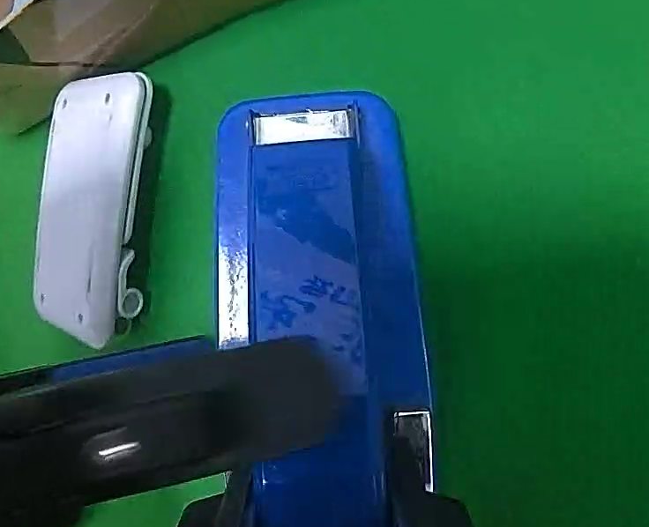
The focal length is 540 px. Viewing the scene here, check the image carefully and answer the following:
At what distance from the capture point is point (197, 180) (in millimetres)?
213

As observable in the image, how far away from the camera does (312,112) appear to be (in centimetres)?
13.6

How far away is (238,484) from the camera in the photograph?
0.320ft

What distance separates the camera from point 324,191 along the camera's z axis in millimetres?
109

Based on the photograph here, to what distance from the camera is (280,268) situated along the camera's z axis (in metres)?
0.107

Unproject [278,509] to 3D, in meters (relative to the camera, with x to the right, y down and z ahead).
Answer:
(-0.009, 0.047, 0.094)

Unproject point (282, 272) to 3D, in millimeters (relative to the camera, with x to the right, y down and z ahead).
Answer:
(-8, 2, 107)

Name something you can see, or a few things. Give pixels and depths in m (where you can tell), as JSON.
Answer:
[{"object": "blue stapler", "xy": [324, 317], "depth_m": 0.104}, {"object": "green cloth", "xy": [589, 140]}]

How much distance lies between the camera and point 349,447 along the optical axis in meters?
0.097

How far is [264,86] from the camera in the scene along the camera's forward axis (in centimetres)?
19.4

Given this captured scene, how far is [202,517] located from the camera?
8.6 cm
